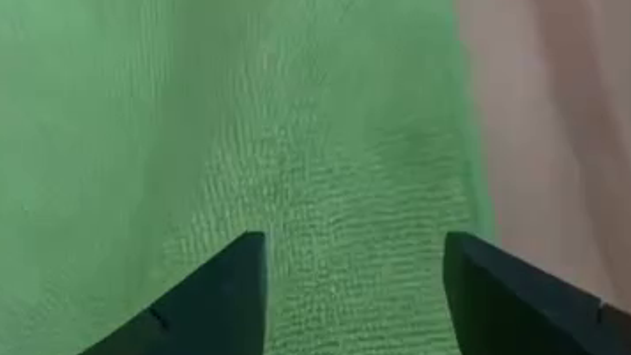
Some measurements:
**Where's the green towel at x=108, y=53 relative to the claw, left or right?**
Looks like left.

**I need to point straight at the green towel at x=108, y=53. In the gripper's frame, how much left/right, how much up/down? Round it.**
You'd move 3 in to the left and 1 in up.

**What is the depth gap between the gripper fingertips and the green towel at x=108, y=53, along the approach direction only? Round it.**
2 in ahead.

